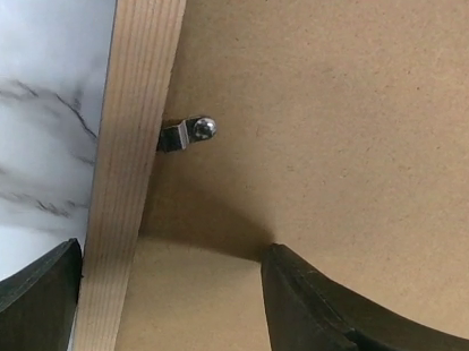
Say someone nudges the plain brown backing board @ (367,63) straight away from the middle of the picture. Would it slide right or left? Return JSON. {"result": "right"}
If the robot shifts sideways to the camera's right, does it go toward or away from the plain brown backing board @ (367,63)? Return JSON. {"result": "toward"}
